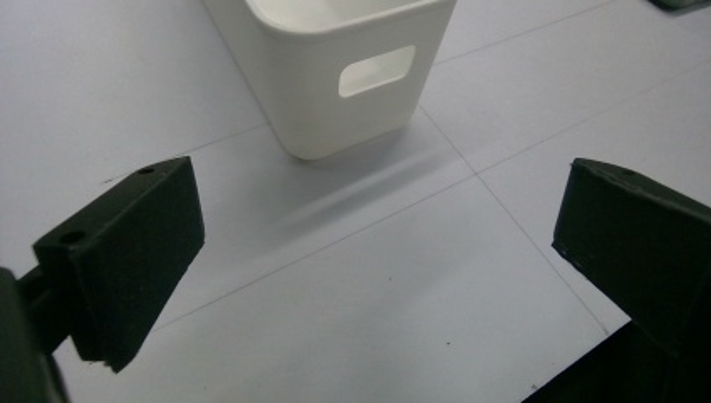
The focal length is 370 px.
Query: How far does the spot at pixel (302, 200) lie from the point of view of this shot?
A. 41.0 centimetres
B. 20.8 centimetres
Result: B. 20.8 centimetres
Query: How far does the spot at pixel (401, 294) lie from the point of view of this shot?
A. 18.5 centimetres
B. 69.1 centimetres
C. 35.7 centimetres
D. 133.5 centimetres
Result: A. 18.5 centimetres
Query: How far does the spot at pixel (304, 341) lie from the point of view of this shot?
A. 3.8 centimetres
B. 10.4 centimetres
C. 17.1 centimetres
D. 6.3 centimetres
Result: C. 17.1 centimetres
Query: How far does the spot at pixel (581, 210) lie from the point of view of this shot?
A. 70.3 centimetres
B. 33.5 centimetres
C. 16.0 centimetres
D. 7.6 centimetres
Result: D. 7.6 centimetres
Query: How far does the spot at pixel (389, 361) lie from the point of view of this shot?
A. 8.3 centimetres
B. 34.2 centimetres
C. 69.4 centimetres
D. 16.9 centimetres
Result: D. 16.9 centimetres
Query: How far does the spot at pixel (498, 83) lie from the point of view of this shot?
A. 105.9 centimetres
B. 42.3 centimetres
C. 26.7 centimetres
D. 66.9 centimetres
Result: C. 26.7 centimetres
